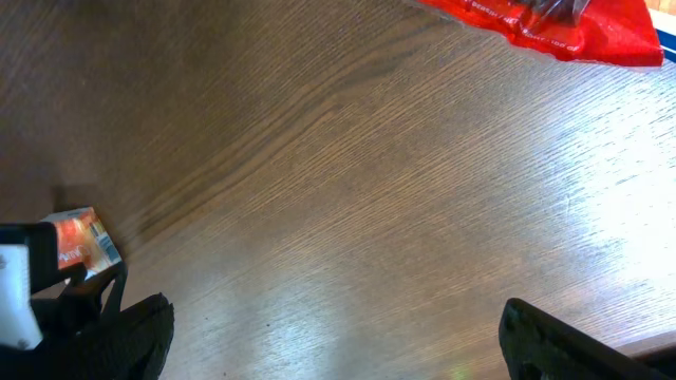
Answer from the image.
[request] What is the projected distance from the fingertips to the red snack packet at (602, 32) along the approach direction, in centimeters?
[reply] Approx. 8.0 centimeters
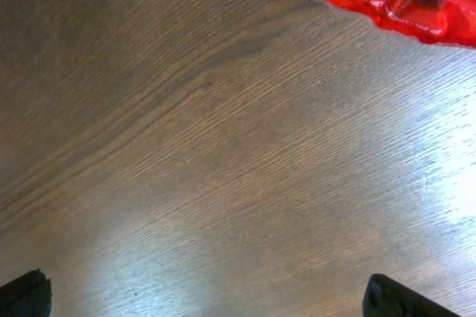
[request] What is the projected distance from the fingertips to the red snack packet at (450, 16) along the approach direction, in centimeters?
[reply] Approx. 8.2 centimeters
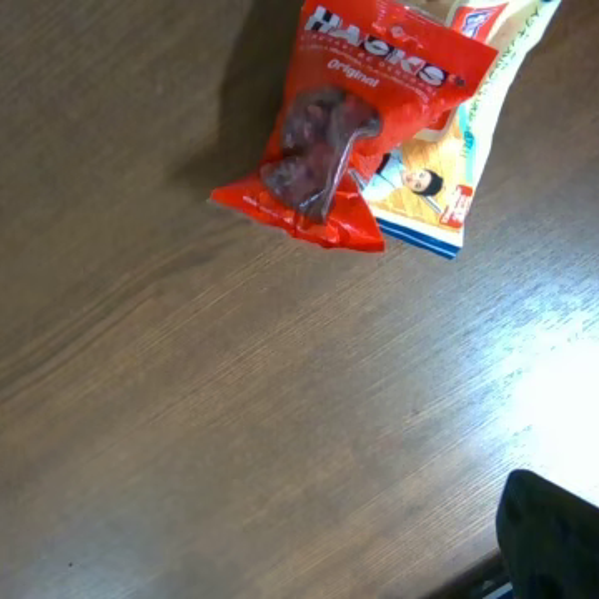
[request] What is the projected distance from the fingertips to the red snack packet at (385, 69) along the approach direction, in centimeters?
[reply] Approx. 25.7 centimeters
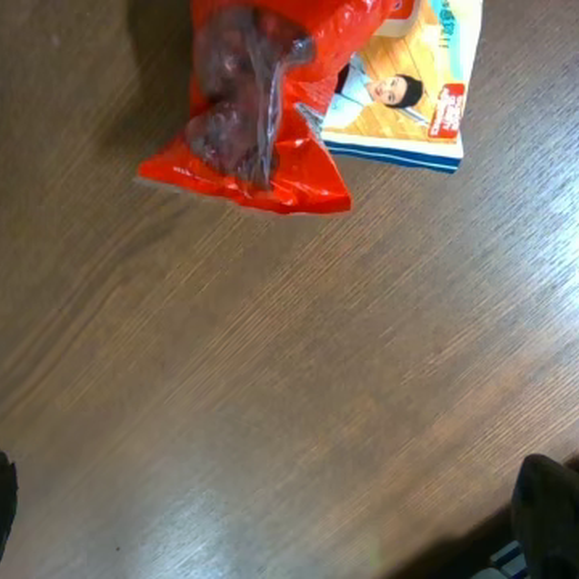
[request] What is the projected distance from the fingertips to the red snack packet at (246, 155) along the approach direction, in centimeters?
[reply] Approx. 16.6 centimeters
